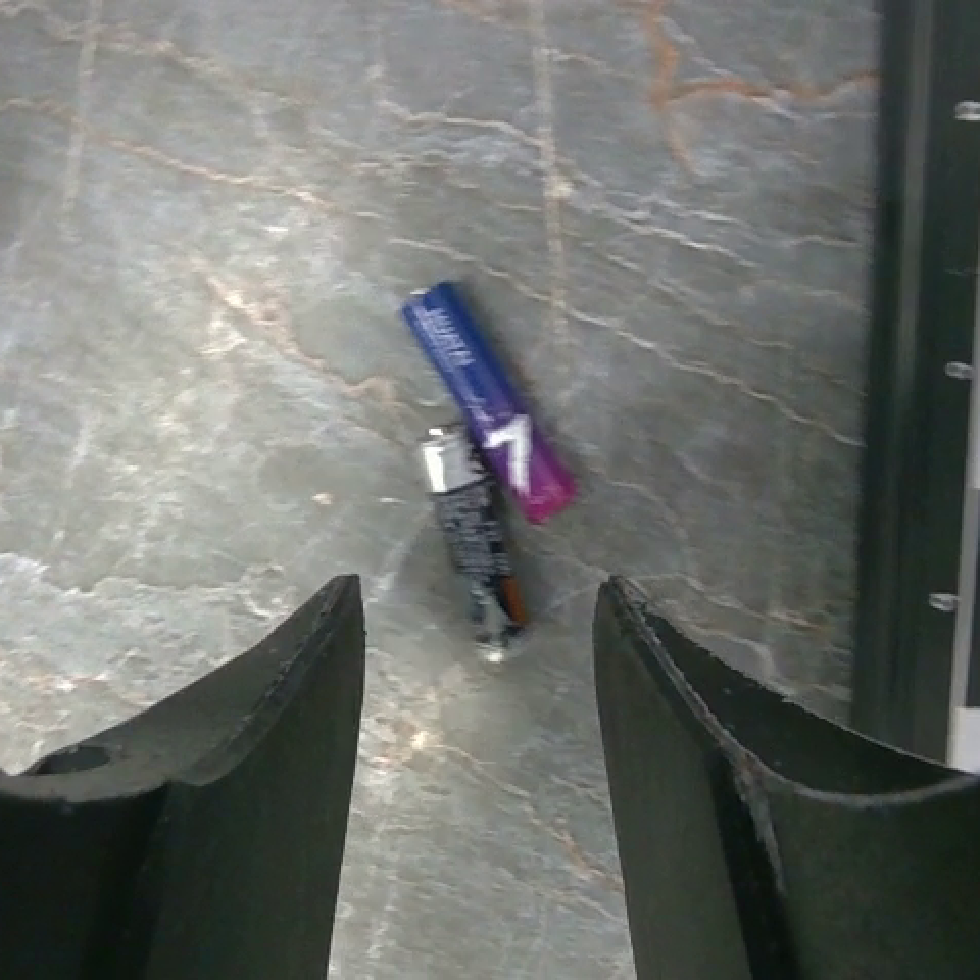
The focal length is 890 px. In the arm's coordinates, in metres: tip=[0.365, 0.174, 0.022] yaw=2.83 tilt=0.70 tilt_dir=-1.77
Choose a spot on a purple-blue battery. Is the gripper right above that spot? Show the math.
Purple-blue battery: at (519, 454)
Where the gripper would land: (484, 575)
Error right in the picture: about 0.006 m
Error up in the picture: about 0.023 m
Picture right, in the arm's axes = (cos(yaw), sin(yaw)) = (cos(2.83), sin(2.83)) = (-0.952, 0.307)
Picture up, in the arm's axes = (-sin(yaw), cos(yaw)) = (-0.307, -0.952)
Move = error right * picture right + error up * picture up = 0.006 * (-0.952, 0.307) + 0.023 * (-0.307, -0.952) = (-0.013, -0.020) m
Target = tip + move = (0.365, 0.174) + (-0.013, -0.020) = (0.352, 0.154) m
Distance to move = sqrt((-0.013)^2 + (-0.020)^2) = 0.024 m
Lined up (within 0.02 m)? 0.024 >= 0.02, so no
